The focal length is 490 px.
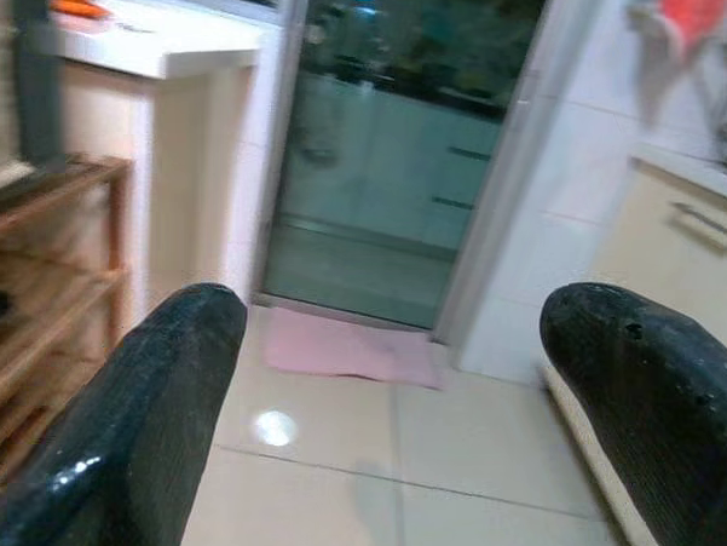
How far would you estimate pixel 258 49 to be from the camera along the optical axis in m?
1.049

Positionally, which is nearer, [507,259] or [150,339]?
[150,339]

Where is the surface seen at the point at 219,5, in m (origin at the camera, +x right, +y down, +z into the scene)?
(-0.325, -0.604, 1.080)

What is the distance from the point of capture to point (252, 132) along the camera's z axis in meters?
1.167

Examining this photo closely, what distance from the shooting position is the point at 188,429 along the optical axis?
73 mm

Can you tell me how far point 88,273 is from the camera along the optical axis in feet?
2.557

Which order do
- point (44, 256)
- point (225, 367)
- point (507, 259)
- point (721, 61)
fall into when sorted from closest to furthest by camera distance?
point (225, 367)
point (44, 256)
point (721, 61)
point (507, 259)

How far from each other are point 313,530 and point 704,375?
993 millimetres

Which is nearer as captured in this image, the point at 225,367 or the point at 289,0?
the point at 225,367

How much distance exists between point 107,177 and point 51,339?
9.19 inches

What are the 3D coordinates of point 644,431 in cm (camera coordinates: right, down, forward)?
(4.3, 2.4, 7.5)

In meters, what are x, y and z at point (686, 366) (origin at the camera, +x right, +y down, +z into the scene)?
(0.044, 0.013, 0.067)

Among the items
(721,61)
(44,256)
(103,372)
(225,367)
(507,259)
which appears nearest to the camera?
(103,372)

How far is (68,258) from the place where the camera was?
79.2cm

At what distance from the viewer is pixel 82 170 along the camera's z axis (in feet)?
2.156

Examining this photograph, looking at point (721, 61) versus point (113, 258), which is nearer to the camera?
point (113, 258)

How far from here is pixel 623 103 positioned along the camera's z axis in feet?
3.412

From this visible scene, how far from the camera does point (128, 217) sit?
0.766 meters

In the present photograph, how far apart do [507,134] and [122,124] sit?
0.911 m

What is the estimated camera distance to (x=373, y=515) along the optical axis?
981mm

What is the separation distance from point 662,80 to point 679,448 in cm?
118.3

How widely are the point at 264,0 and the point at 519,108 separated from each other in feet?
2.150

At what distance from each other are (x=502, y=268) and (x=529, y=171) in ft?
0.822
